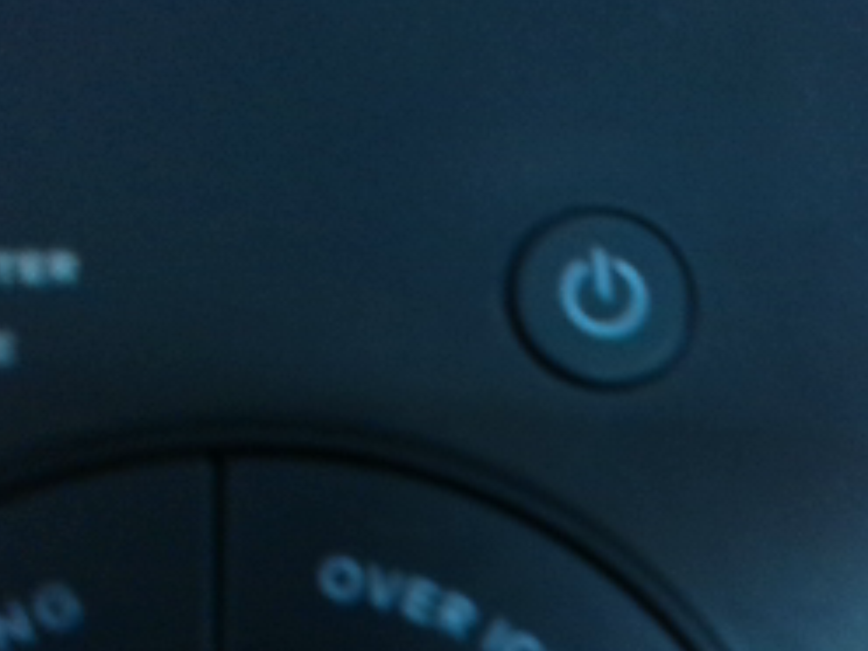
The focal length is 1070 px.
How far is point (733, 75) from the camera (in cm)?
7.5
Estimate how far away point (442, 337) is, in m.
0.066
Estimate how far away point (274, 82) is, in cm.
6.8
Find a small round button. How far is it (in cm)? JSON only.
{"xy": [600, 285], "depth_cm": 6.9}
